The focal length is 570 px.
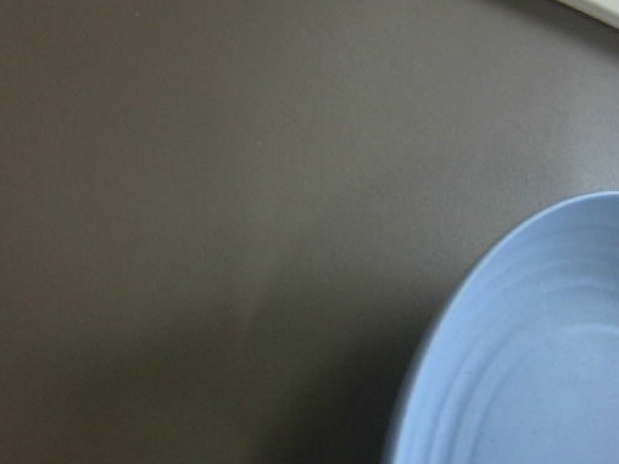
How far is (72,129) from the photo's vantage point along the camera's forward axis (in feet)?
0.598

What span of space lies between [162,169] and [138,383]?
6.8 cm

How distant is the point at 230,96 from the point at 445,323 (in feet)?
0.356

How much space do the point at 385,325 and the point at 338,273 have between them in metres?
0.026

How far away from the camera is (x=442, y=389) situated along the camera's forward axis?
17.0 centimetres

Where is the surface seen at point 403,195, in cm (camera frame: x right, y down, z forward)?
(3.7, -1.4, 22.0)

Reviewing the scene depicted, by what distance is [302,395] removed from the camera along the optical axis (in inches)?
7.43

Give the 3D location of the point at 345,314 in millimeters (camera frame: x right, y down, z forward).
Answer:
(13, 29, 200)

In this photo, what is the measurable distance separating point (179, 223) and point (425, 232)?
0.094 meters

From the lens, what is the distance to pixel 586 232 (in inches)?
7.56

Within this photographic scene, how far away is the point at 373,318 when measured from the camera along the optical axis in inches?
8.03

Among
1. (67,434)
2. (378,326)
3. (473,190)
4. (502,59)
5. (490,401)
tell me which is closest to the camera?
(67,434)

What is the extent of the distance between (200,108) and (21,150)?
0.188 ft

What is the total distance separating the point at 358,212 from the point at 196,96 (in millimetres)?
71

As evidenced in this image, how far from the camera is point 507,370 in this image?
18.7 centimetres

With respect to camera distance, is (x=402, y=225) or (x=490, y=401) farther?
(x=402, y=225)

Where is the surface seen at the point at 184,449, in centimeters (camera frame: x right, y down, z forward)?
(-3.8, 6.6, 17.2)

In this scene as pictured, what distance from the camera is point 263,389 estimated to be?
18.5 centimetres

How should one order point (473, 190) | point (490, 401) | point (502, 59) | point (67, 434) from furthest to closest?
1. point (502, 59)
2. point (473, 190)
3. point (490, 401)
4. point (67, 434)

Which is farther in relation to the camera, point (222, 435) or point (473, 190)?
point (473, 190)

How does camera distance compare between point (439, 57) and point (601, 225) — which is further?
point (439, 57)

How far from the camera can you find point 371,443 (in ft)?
0.635

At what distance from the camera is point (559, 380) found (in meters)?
0.197
